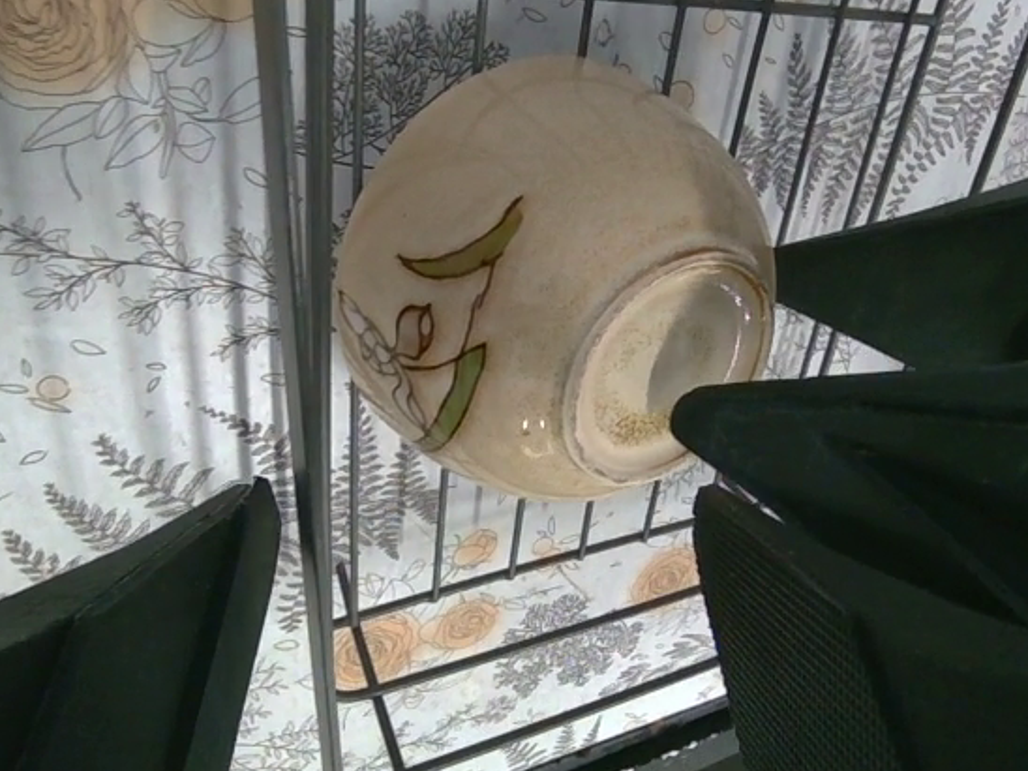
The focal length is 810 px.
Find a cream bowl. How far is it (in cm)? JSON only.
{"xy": [556, 274], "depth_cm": 16.1}
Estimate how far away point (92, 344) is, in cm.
20.9
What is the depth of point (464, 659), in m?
0.341
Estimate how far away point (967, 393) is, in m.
0.140
